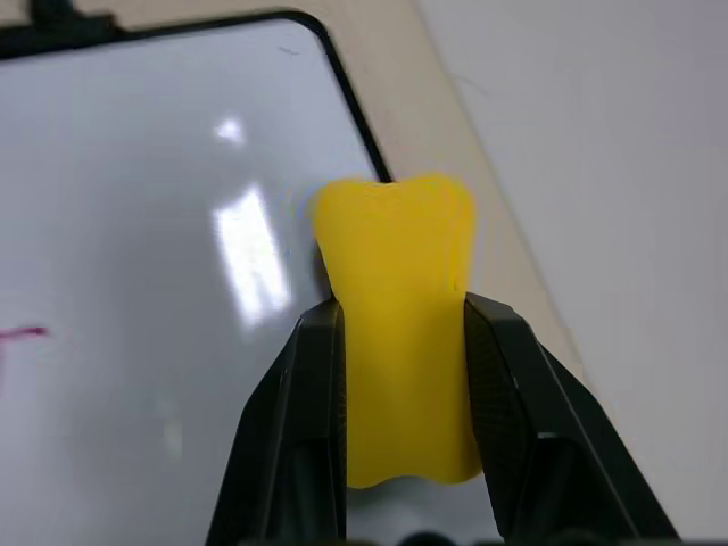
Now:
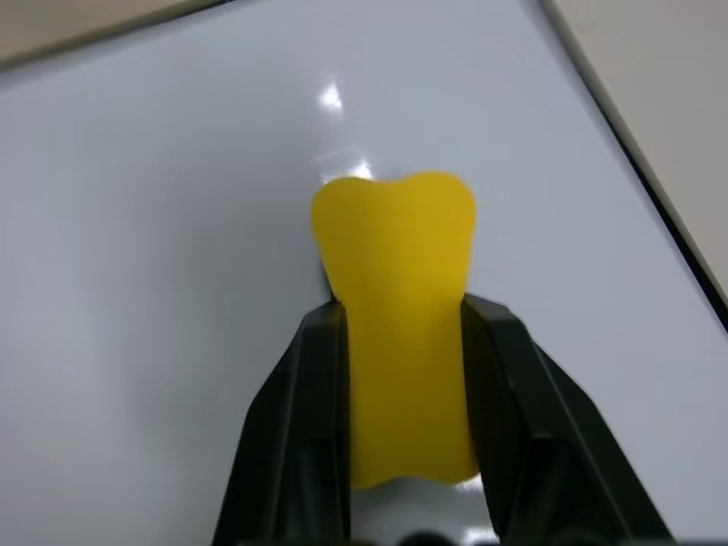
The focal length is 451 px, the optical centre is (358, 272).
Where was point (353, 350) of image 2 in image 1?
moved
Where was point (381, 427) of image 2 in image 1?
moved
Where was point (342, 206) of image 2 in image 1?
moved
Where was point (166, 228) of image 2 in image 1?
out of view
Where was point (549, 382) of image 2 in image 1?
on the gripper
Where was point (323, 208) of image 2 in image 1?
moved
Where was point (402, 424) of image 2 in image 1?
moved
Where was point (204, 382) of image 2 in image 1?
out of view
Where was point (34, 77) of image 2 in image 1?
out of view
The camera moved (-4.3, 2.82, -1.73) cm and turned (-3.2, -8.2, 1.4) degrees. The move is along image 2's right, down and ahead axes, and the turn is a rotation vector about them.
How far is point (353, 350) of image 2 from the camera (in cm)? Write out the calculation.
Same point in image 1: it moved, so can't triangulate
Depth by eye ≈ 9.0 cm
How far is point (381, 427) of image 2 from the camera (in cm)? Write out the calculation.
Same point in image 1: it moved, so can't triangulate
Depth by eye ≈ 8.6 cm
